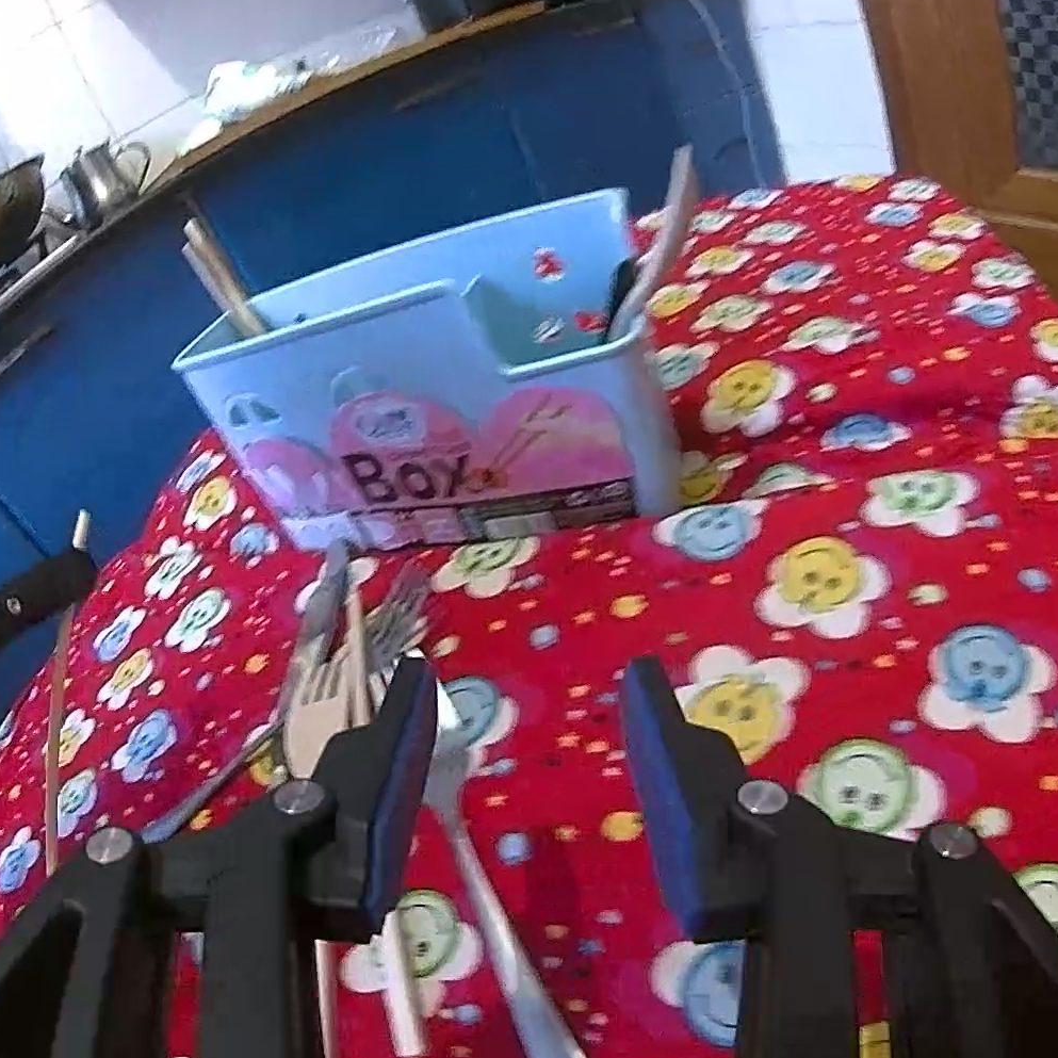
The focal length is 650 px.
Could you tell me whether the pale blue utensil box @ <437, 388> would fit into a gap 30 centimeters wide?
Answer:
yes
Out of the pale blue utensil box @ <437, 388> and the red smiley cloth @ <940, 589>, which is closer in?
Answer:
red smiley cloth
